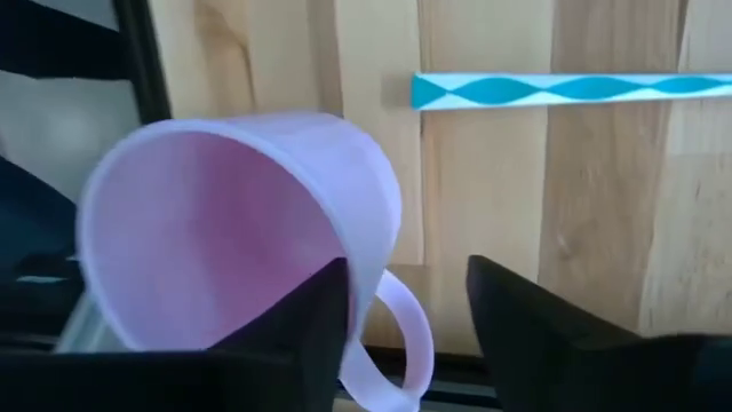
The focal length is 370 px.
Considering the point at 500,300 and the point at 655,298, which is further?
the point at 655,298

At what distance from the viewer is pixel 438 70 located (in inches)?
6.23

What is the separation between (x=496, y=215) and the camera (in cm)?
17.0

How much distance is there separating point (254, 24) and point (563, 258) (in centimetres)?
17.8

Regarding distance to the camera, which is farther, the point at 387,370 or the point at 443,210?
the point at 387,370

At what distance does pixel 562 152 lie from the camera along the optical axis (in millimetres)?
156

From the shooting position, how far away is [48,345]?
24.7 centimetres

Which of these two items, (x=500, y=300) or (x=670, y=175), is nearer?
(x=500, y=300)

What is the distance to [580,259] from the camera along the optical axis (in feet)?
0.545

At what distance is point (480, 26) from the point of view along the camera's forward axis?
0.150 m

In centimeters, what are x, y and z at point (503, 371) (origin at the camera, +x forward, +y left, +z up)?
(8.2, -2.9, -3.6)

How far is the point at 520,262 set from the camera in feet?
0.568

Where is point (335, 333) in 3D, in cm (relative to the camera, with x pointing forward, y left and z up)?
(8.5, 0.9, -2.9)

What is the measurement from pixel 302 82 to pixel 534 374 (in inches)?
5.98

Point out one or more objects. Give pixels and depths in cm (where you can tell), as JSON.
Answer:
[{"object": "teal patterned handle", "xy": [573, 88], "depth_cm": 14.4}, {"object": "lilac mug", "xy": [229, 234]}]

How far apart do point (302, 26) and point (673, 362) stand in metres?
0.173

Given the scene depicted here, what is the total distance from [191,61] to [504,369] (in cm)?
19.2

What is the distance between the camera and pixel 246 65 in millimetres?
178
